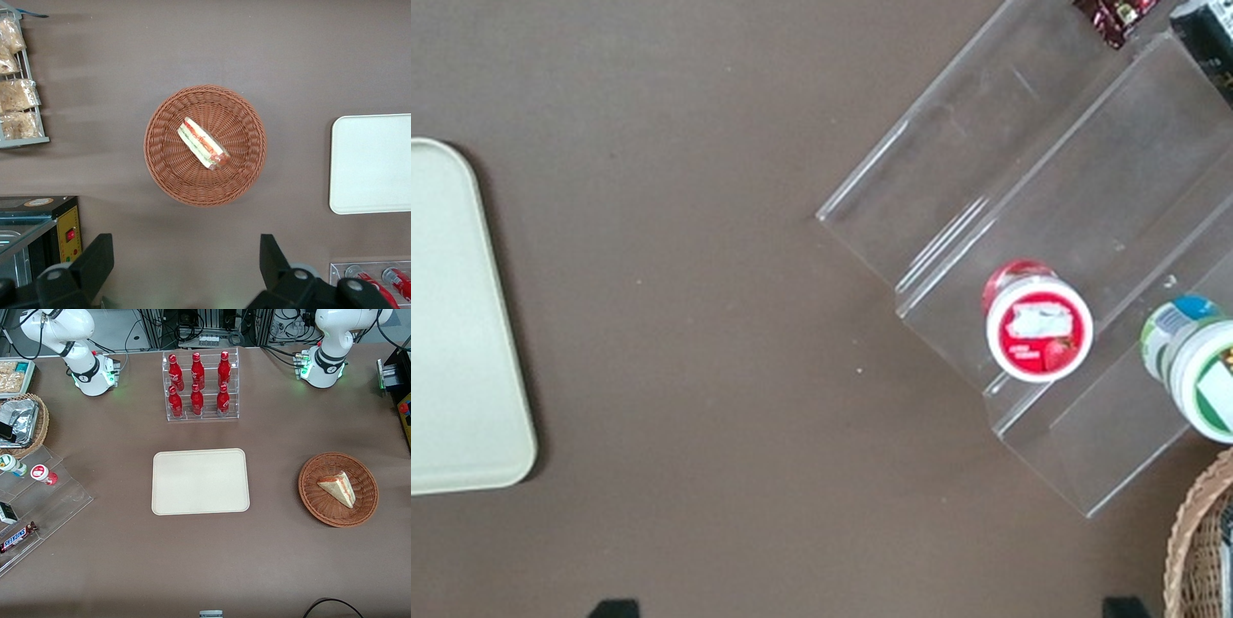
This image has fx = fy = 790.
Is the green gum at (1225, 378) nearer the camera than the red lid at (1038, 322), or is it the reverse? The green gum
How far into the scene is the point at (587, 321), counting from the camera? 61.3 centimetres
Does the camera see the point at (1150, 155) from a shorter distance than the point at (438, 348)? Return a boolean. True
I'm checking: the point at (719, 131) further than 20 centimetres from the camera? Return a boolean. True
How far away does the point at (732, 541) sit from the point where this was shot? 63.8 centimetres
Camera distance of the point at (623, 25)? 56.2 centimetres
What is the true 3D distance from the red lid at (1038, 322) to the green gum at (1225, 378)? 9.8 centimetres
